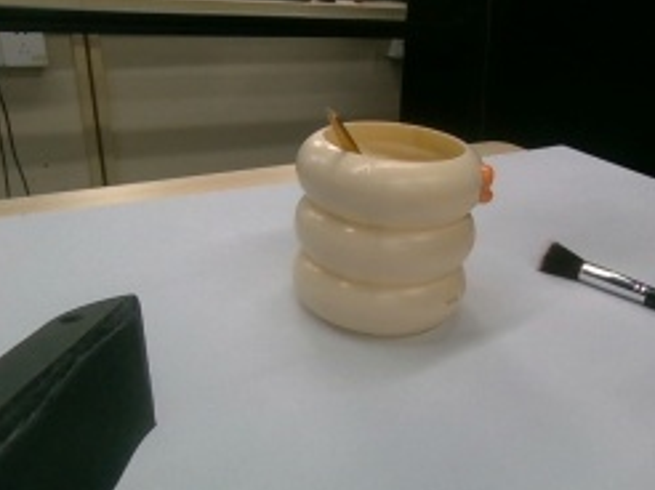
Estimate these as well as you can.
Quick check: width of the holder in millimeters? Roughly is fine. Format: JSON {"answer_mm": 94}
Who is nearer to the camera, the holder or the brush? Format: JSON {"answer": "holder"}
